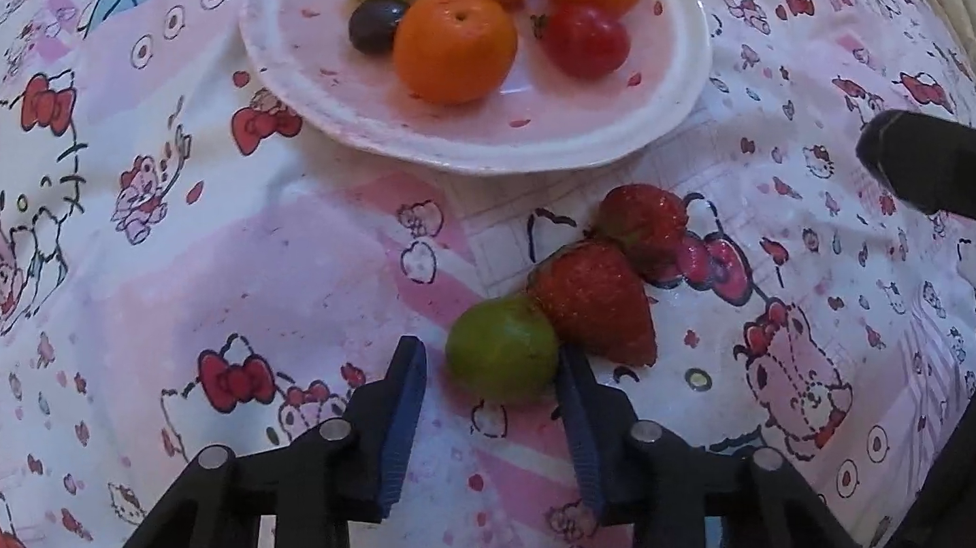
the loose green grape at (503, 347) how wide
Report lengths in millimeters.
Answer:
32
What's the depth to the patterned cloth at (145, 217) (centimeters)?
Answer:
11.6
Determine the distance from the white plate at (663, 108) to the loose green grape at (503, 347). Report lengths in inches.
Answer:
4.0
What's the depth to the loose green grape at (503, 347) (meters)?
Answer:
0.109
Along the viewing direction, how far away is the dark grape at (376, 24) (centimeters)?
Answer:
13.9
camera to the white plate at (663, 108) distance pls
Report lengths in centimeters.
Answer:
13.6
